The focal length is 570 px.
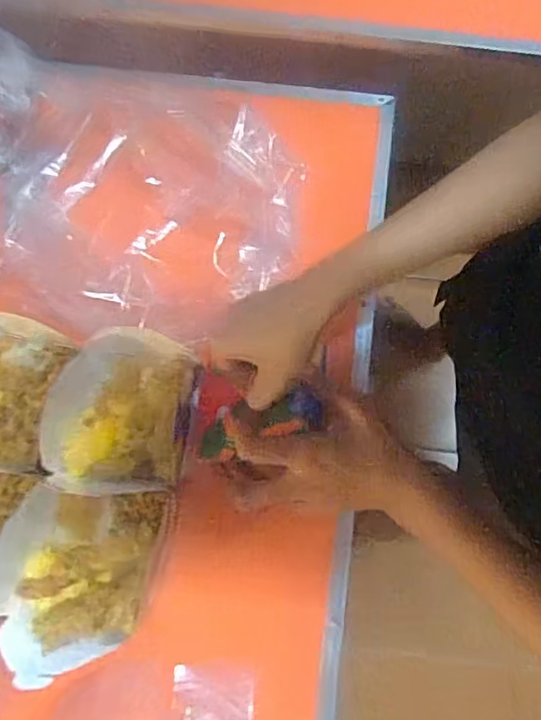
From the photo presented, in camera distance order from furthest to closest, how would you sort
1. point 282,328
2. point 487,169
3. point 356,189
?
point 356,189
point 282,328
point 487,169

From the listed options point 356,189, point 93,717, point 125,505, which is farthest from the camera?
point 356,189

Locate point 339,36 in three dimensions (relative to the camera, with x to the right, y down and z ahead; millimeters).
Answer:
(67, -331, 533)

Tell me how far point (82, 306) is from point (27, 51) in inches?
11.10

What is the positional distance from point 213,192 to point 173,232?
0.058 meters

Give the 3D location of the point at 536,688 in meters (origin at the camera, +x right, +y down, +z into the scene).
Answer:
(0.306, 0.364, 0.700)

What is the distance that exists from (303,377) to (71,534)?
9.40 inches

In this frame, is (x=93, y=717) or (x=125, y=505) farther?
(x=93, y=717)

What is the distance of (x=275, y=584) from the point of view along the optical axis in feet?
1.902

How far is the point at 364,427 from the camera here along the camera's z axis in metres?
0.472

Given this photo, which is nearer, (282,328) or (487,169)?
(487,169)

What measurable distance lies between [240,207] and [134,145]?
0.416ft

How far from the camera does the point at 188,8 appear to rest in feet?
1.793

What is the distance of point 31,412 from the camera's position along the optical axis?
0.504 m

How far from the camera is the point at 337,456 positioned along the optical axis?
0.473m

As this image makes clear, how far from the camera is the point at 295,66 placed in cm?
58.7

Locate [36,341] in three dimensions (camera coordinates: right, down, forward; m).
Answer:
(-0.207, -0.025, 0.568)

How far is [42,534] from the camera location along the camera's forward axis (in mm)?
528

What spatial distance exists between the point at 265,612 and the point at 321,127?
1.596 ft

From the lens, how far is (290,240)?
591mm

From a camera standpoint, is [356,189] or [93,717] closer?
[93,717]

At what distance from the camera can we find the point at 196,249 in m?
0.601

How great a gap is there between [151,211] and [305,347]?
0.816 feet
